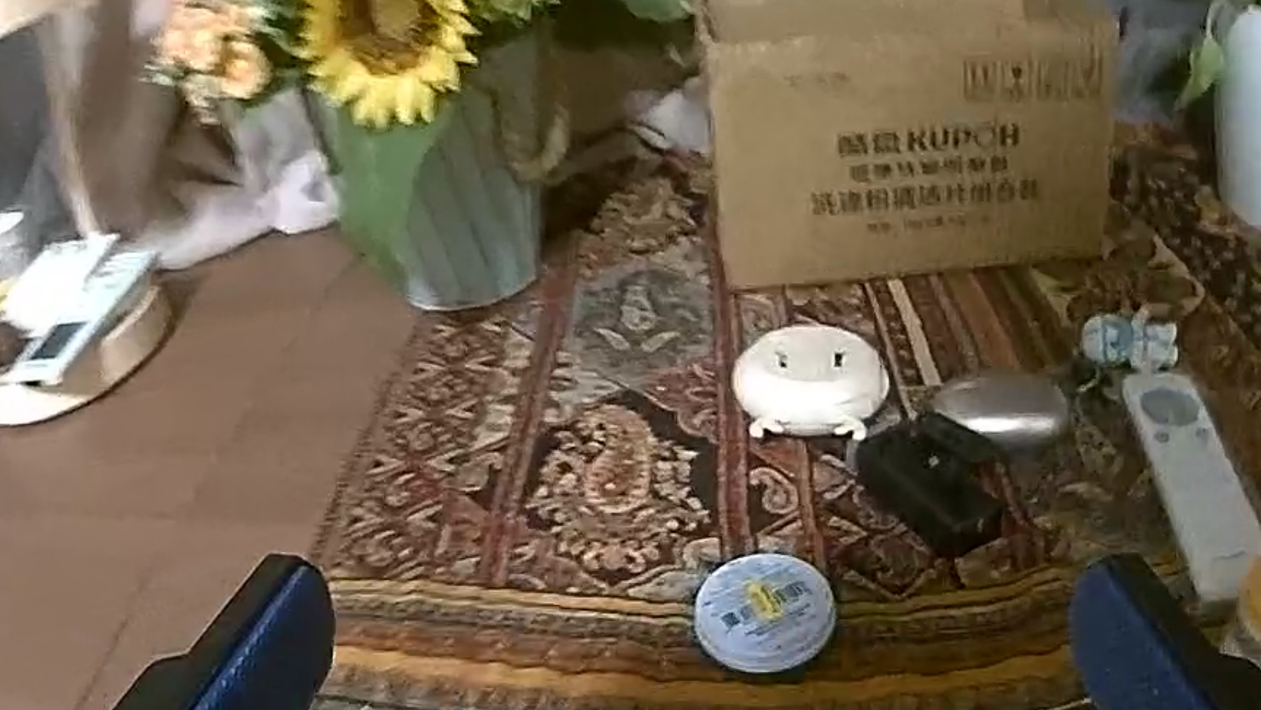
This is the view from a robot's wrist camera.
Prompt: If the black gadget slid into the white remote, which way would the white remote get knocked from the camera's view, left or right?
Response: right

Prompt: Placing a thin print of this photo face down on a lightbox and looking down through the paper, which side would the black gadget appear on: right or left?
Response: left

